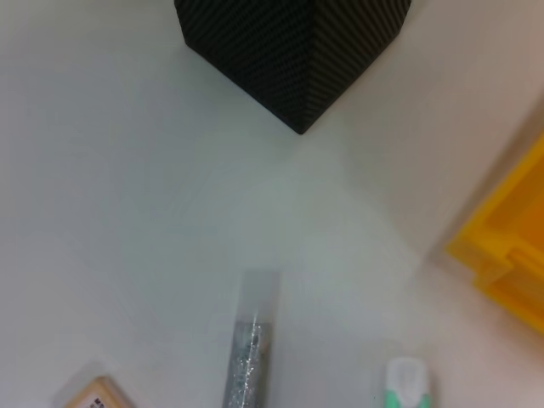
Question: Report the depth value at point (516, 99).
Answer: 8.9 inches.

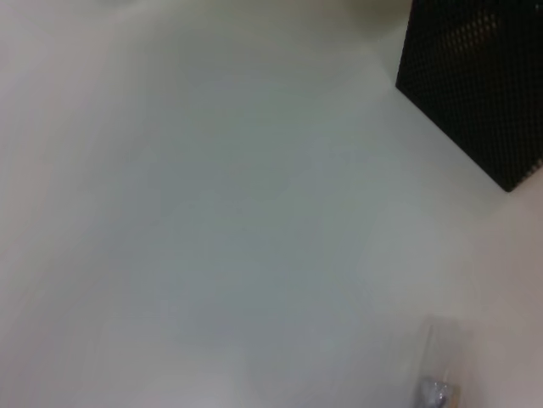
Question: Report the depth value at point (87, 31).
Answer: 10.6 inches.

